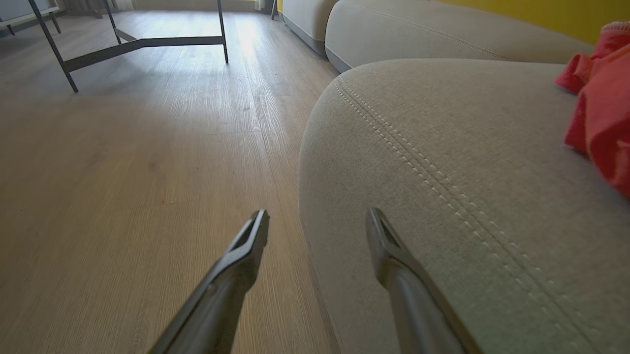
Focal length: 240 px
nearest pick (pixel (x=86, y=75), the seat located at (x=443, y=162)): The seat located at (x=443, y=162).
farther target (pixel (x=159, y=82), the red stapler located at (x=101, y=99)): Red stapler not visible.
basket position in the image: Basket not found.
